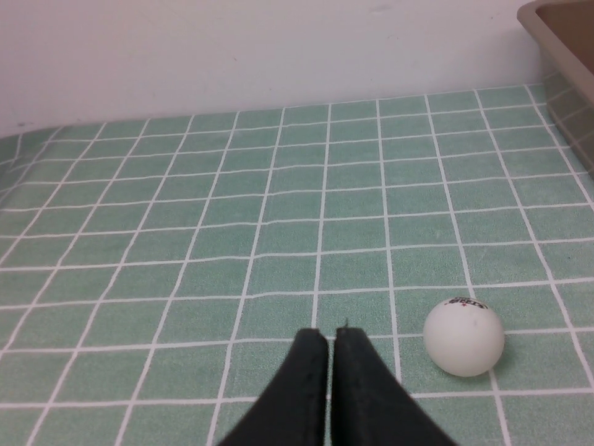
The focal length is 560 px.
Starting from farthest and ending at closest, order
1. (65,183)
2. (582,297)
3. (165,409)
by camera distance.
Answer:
1. (65,183)
2. (582,297)
3. (165,409)

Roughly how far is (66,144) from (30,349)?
255 millimetres

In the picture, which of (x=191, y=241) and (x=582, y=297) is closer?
(x=582, y=297)

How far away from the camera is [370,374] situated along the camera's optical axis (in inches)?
3.65

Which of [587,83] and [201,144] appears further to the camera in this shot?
[201,144]

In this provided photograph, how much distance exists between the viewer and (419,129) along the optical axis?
49.0cm

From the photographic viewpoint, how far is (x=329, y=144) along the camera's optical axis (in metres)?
0.483

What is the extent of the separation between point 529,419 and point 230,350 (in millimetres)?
156

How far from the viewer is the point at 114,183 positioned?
0.464 metres

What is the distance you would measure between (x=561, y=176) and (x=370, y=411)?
1.265 feet

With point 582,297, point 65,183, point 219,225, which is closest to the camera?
point 582,297

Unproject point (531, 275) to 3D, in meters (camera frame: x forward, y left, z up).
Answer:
(0.334, -0.142, -0.032)

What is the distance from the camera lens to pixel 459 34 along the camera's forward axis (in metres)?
0.509

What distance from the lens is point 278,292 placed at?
342mm

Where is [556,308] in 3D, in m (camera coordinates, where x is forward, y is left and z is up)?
(0.310, -0.146, -0.048)

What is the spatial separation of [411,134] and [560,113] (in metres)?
0.118

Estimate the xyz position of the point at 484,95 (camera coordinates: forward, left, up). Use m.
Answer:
(0.530, -0.179, 0.122)

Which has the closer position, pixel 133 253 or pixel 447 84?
pixel 133 253

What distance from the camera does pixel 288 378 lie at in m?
0.092

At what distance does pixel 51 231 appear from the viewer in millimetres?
418

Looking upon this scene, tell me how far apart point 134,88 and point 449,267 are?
36.1 cm

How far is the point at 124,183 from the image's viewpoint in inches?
18.14

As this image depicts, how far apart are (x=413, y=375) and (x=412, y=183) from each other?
0.590 feet
